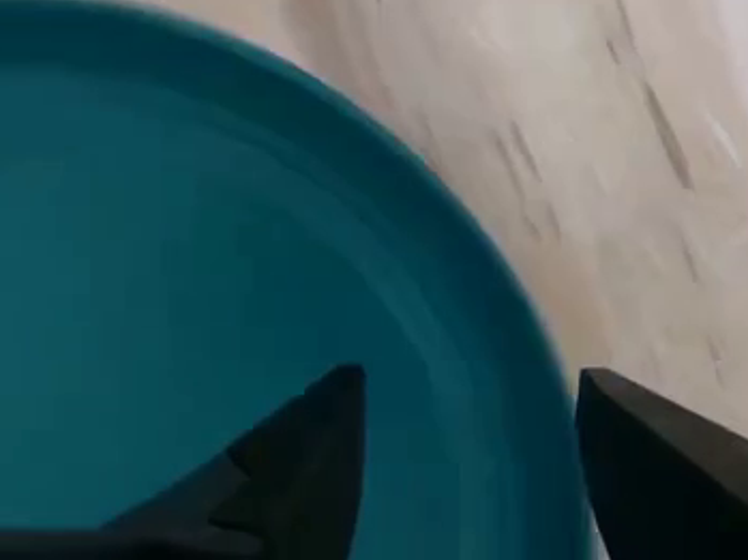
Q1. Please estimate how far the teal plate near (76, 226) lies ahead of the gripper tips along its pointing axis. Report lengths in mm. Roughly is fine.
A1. Approx. 41 millimetres.

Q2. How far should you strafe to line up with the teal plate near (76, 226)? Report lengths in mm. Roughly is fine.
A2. 80 millimetres to the left.

